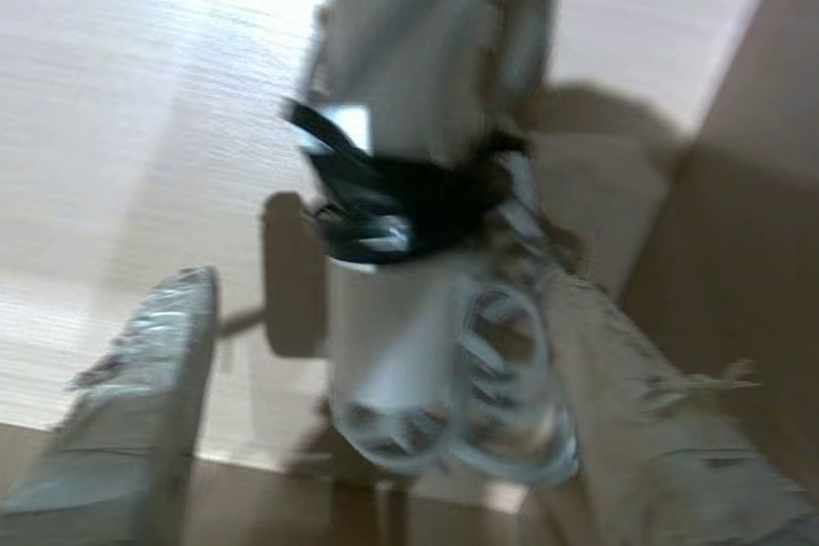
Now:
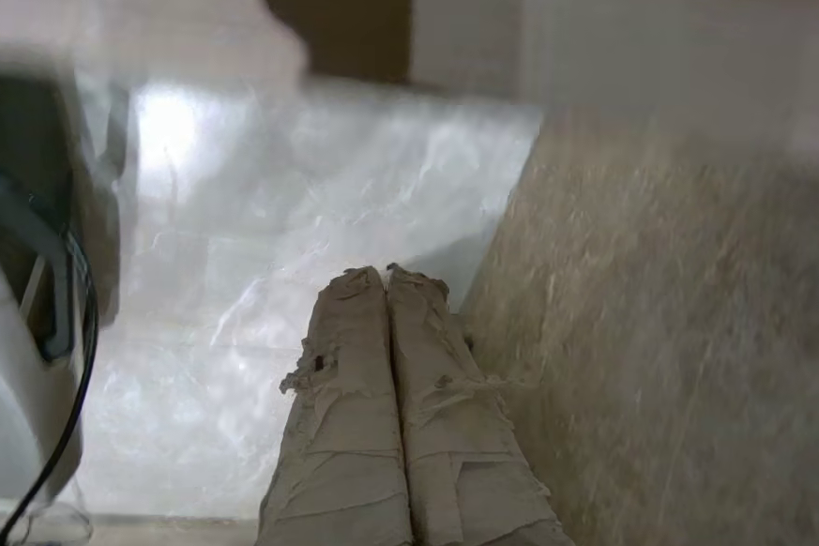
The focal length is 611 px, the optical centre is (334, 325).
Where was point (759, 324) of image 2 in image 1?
out of view
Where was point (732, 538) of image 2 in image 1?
out of view
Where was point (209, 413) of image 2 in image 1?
out of view
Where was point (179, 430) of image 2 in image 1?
out of view
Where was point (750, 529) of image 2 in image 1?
out of view
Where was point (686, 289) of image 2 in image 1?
out of view
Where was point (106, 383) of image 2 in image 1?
out of view
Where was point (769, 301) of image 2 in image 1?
out of view
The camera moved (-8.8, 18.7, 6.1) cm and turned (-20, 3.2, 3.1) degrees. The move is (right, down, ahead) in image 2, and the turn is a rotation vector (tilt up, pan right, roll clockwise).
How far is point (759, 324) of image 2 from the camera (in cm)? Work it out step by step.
Same point in image 1: out of view, so can't triangulate
Depth ≈ 33.6 cm
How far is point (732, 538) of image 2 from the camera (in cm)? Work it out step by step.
Same point in image 1: out of view, so can't triangulate
Depth ≈ 34.0 cm
